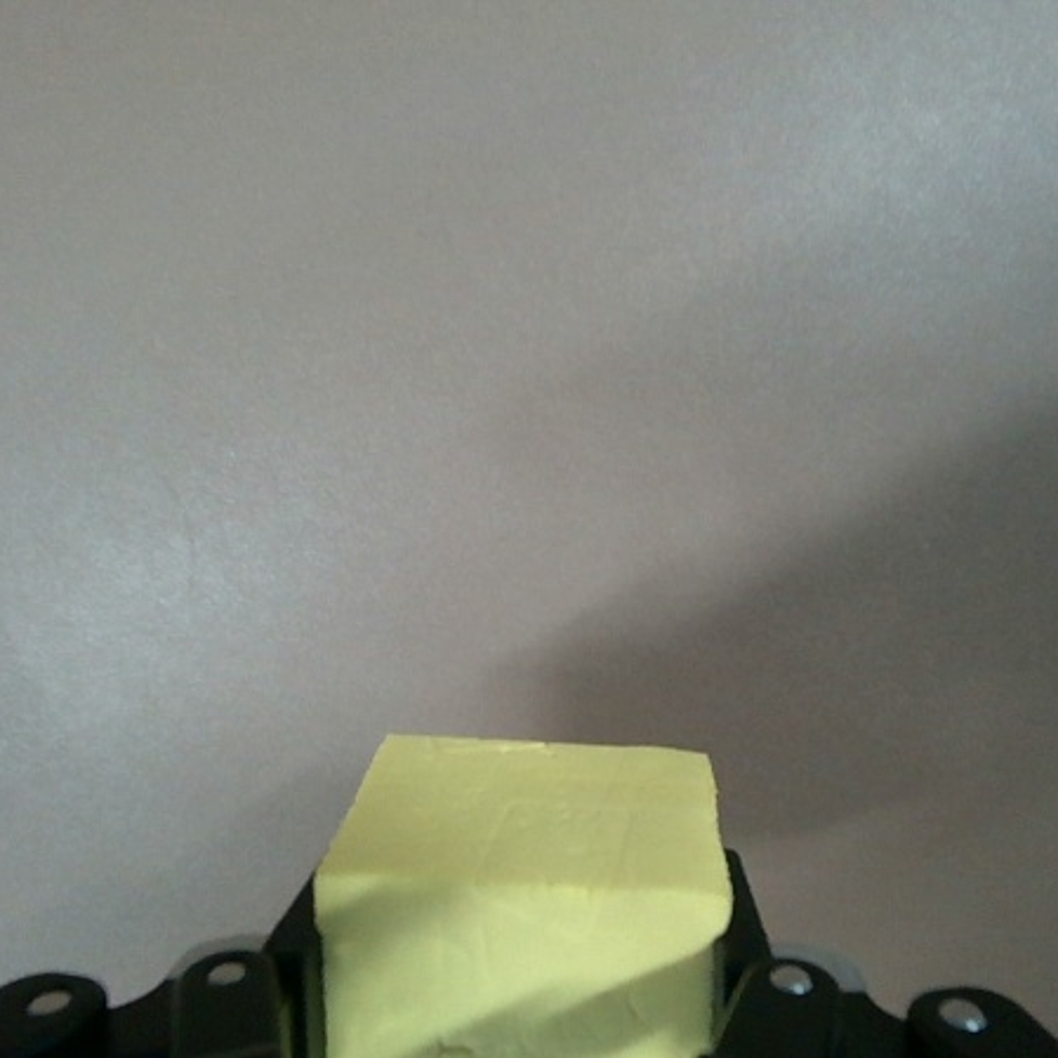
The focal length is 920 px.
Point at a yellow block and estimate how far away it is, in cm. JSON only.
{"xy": [521, 896], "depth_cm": 12.5}
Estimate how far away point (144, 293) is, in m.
0.227
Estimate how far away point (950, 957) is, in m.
0.261
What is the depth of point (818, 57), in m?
0.227
